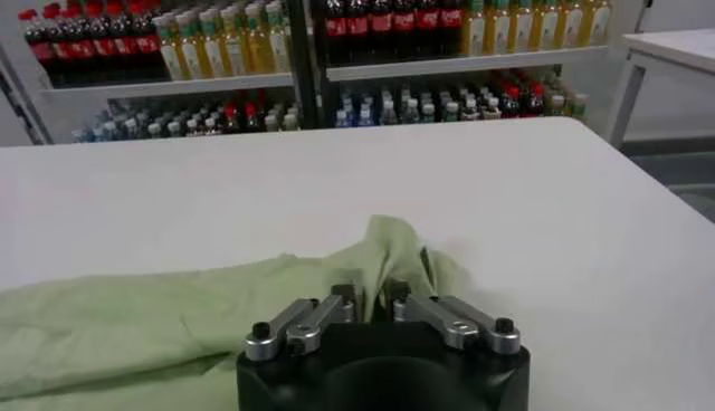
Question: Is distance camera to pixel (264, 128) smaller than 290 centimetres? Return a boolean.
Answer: true

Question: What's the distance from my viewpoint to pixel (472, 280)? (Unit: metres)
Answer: 0.282 metres

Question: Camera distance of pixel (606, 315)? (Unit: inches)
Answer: 9.6 inches

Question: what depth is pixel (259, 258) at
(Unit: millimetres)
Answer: 323 millimetres

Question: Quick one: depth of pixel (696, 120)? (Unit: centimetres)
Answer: 186.7 centimetres

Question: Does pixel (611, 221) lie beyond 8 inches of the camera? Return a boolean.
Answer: true

